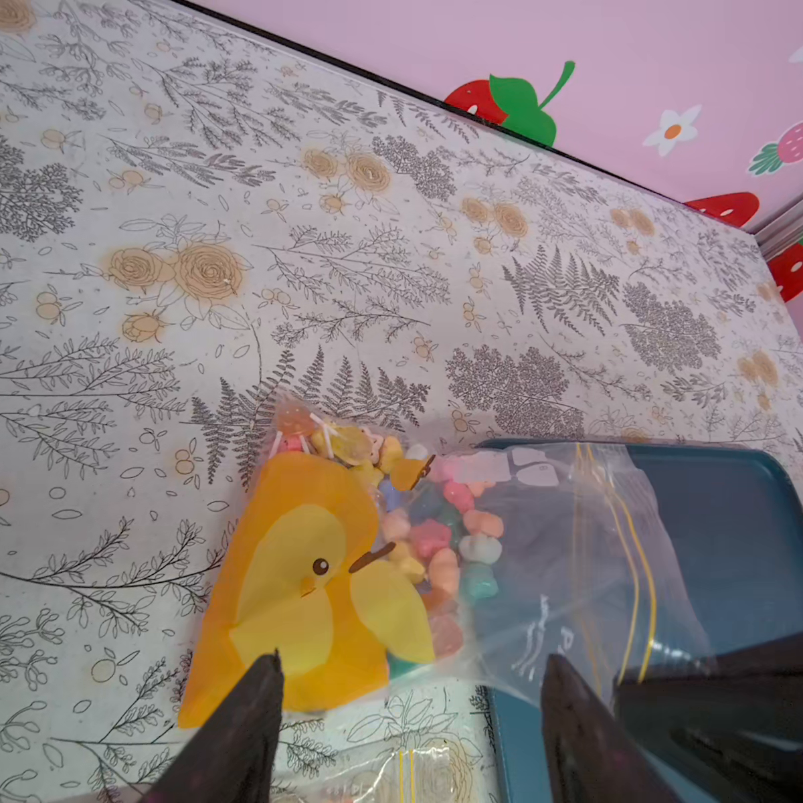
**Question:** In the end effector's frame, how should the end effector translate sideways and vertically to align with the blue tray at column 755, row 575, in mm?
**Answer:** The gripper should go 282 mm right and 192 mm down.

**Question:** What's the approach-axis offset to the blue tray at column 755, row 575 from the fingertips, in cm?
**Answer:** Around 21.4 cm to go.

